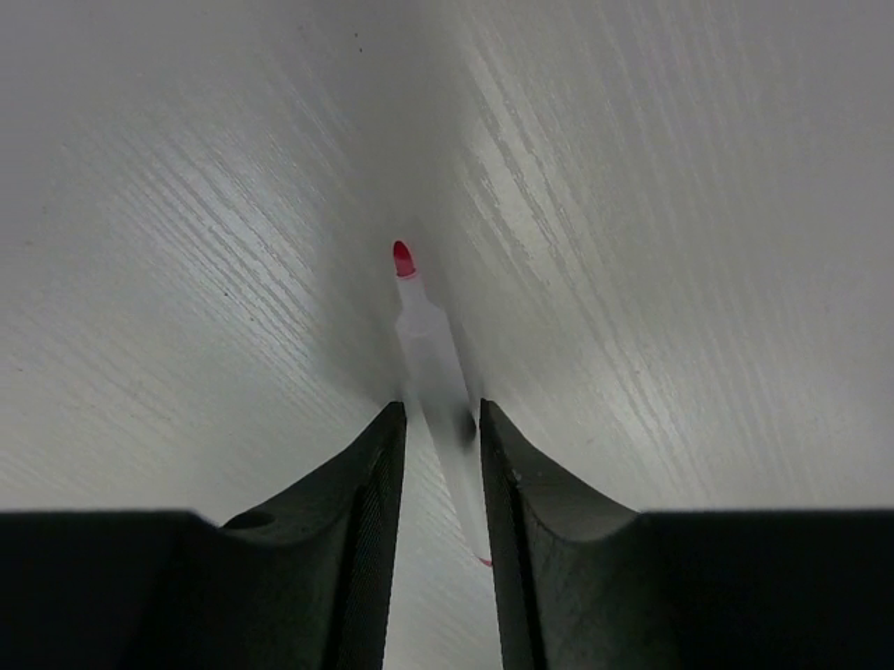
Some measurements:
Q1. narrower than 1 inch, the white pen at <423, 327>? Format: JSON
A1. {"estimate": true}

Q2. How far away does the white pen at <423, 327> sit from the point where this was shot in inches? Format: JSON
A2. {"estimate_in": 5}

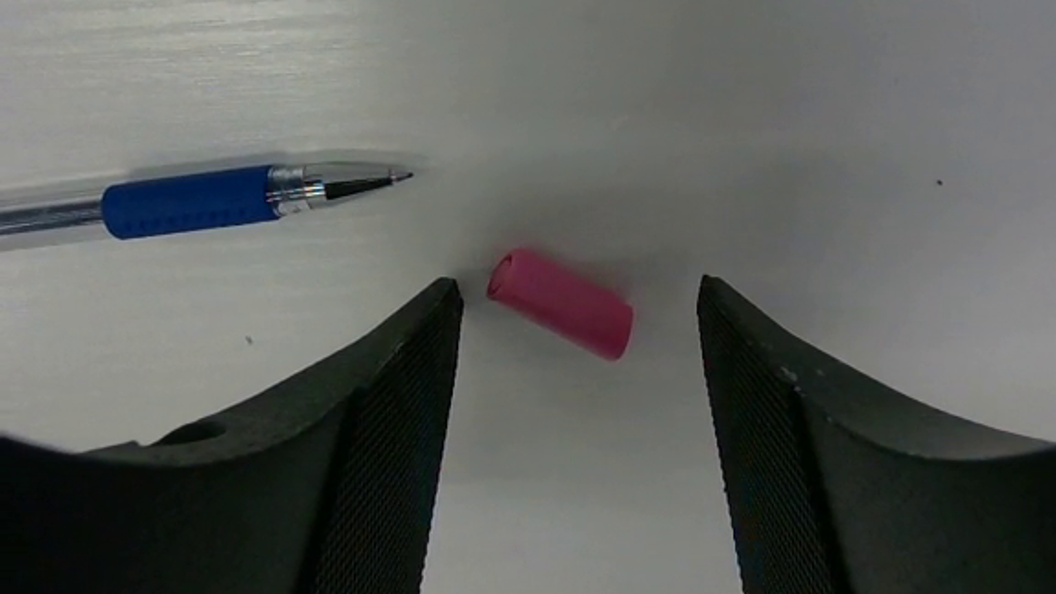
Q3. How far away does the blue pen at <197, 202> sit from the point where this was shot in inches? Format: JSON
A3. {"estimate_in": 5}

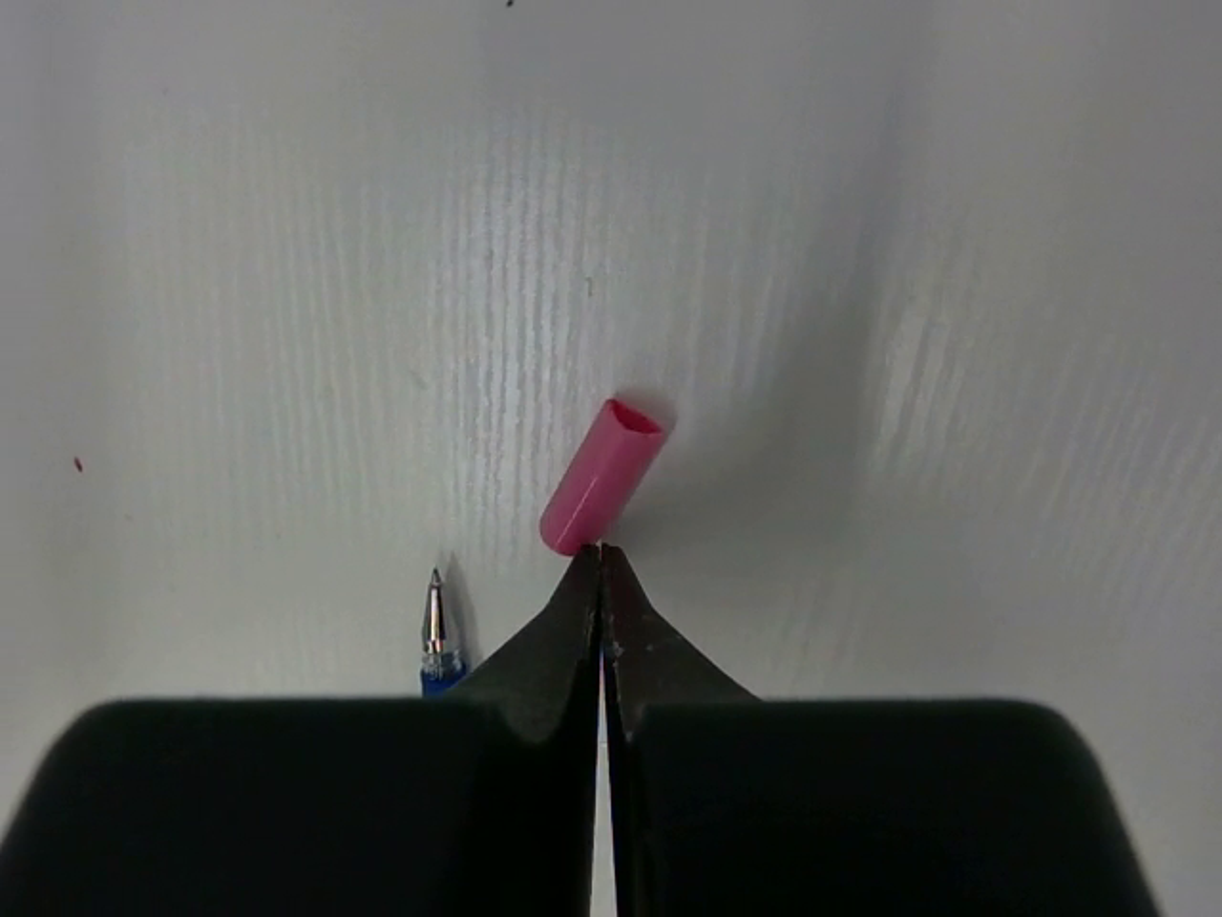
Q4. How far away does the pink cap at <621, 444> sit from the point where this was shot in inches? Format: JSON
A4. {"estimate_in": 6}

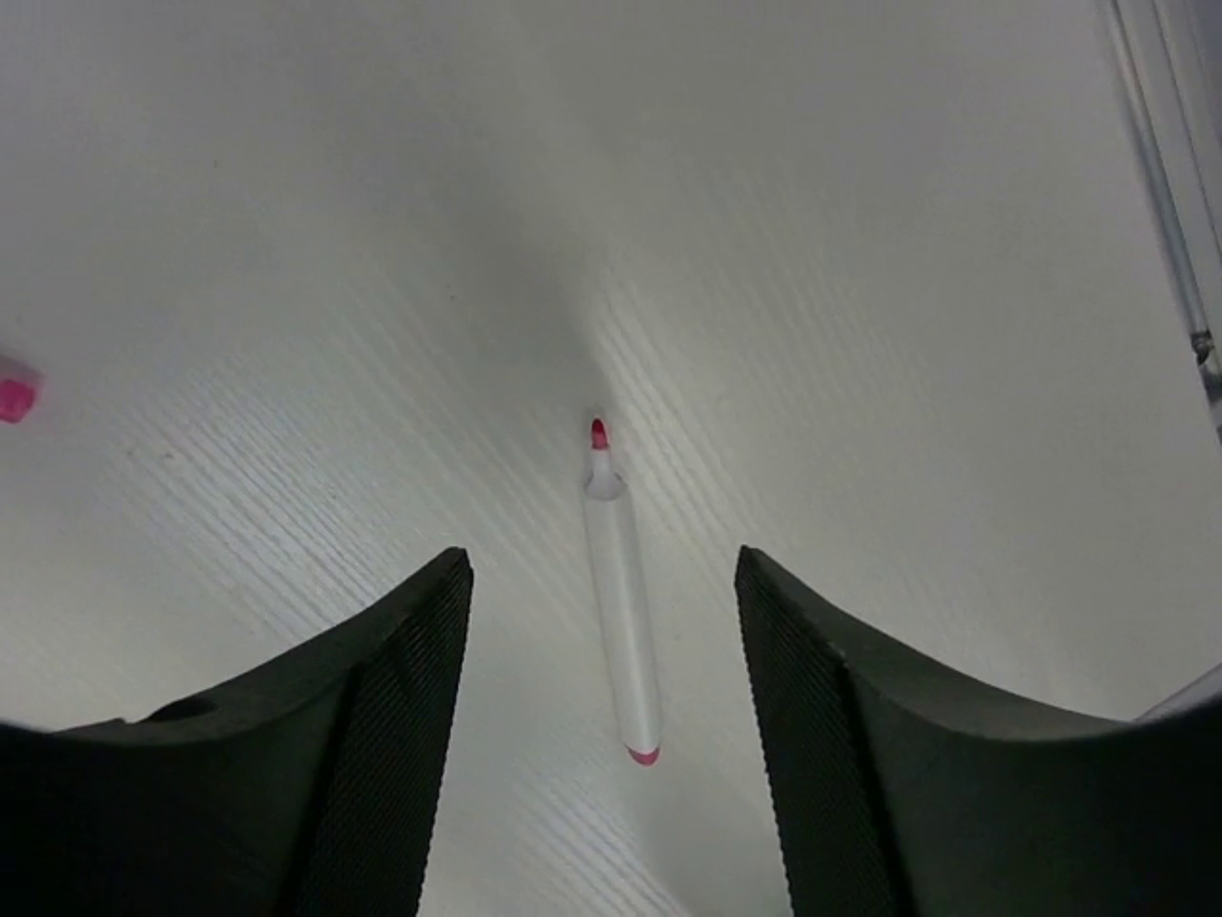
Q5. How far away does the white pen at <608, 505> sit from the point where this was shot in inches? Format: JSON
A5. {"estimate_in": 8}

